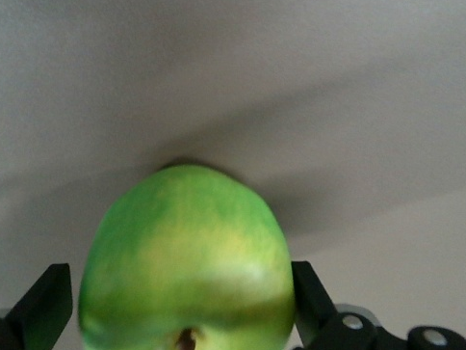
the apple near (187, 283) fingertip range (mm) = 52
